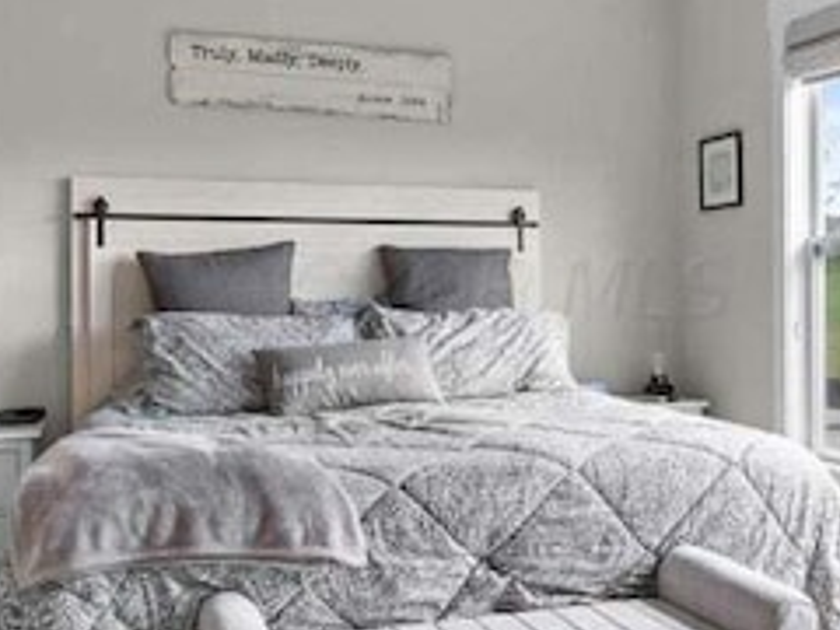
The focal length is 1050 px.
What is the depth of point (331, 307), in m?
4.057
